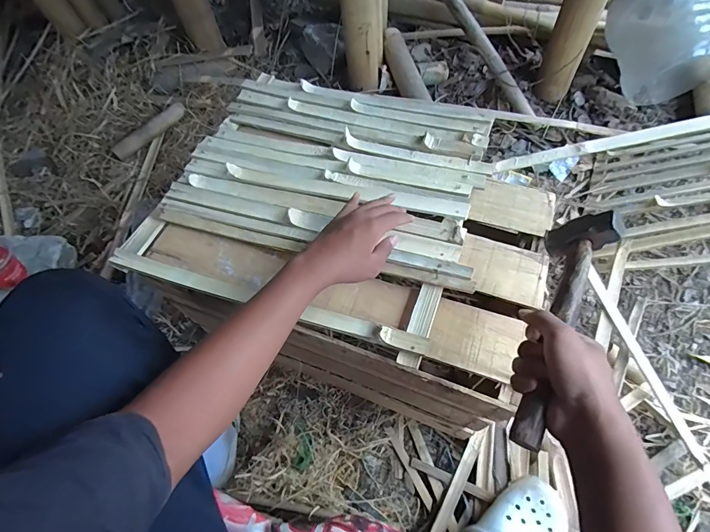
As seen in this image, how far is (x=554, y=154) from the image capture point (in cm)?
90.0

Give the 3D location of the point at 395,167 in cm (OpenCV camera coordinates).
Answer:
(6.8, -16.7, 65.1)

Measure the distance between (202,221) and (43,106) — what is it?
3.011 feet

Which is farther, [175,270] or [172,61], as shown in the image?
[172,61]

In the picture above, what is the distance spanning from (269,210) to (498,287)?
0.374m

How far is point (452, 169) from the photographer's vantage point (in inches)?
25.20

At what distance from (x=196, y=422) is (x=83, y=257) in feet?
2.674

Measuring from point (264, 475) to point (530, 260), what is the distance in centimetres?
59.9

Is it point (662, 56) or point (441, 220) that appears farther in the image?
point (662, 56)

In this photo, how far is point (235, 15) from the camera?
1350 mm

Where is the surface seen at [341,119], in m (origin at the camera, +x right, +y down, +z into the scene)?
(-0.026, -0.277, 0.724)

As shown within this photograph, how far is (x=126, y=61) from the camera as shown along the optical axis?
113.3 centimetres

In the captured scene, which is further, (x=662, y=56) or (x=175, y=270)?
(x=662, y=56)

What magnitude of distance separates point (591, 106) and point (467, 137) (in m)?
0.708

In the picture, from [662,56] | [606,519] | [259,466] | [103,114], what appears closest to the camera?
[606,519]

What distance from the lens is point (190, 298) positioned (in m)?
0.588

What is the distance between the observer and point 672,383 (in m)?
0.814

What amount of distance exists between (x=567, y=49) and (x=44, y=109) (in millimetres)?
1484

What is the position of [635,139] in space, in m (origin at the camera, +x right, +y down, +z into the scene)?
(0.613, -0.277, 0.841)

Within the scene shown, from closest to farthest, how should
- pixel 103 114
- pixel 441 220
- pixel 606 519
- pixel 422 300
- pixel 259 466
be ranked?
pixel 606 519, pixel 422 300, pixel 441 220, pixel 259 466, pixel 103 114

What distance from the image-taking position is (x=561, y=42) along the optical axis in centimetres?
102.3

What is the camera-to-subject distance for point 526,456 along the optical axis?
72.4 centimetres

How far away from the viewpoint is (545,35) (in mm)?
1113
